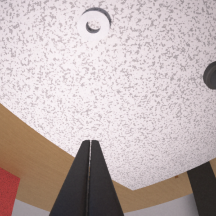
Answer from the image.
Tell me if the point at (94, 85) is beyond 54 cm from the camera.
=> No.
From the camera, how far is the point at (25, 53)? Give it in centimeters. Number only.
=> 35.8
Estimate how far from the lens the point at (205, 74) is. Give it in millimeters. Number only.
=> 401
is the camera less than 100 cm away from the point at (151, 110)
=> Yes.
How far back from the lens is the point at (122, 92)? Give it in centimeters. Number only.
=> 44.9
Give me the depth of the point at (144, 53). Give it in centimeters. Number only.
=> 37.4
